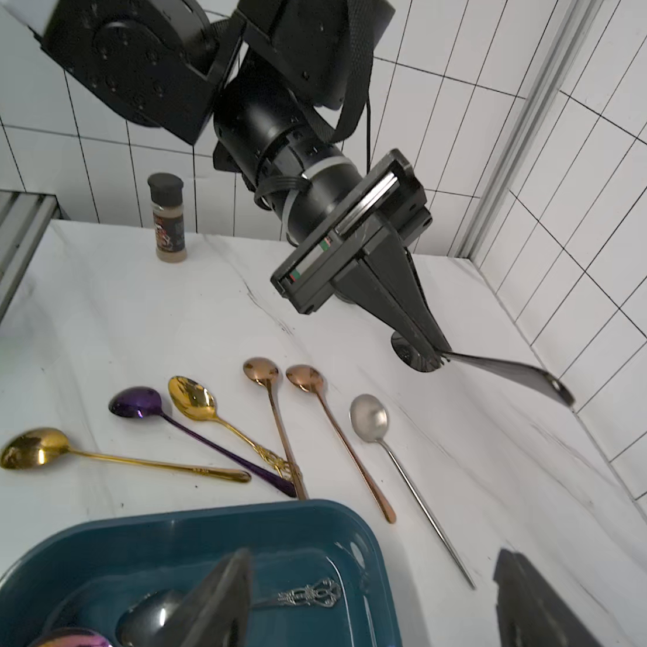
1. Which of the purple spoon located at 137,402 or the silver spoon located at 367,410 does not have the other one to its right, from the camera's view?
The silver spoon
2. Which way would a fan aimed from the silver spoon located at 367,410 at the purple spoon located at 137,402 push the air, right or left as seen by the camera?
Left
